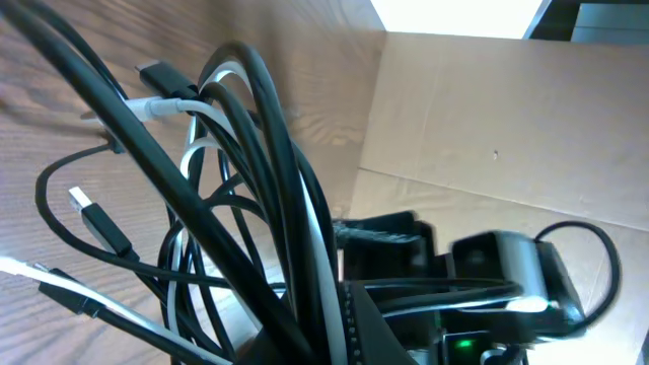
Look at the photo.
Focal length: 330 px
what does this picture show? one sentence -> A bundle of black and white cables with USB connectors lies over a wood-grain surface, with blurry black equipment and a small green light off to the right.
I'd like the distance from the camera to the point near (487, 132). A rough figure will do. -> 88 centimeters, roughly.
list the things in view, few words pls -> black and white cables, USB connectors, wood-grain surface, black device with green light
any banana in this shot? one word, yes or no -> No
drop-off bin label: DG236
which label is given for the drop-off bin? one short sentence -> The drop-off bin label is DG236.
